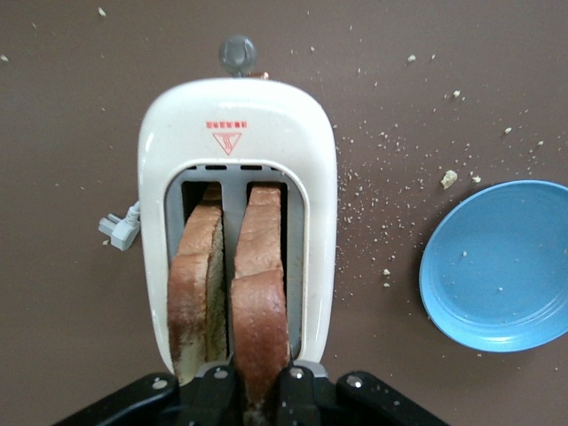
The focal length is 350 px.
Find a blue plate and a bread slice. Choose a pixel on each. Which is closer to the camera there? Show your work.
Blue plate: pixel (493, 268), depth: about 38.3 cm
Bread slice: pixel (257, 286), depth: about 12.4 cm
Compare the depths: 12.4 < 38.3
Answer: bread slice
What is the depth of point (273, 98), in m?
0.20
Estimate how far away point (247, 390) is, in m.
0.12
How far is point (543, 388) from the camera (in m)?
0.43
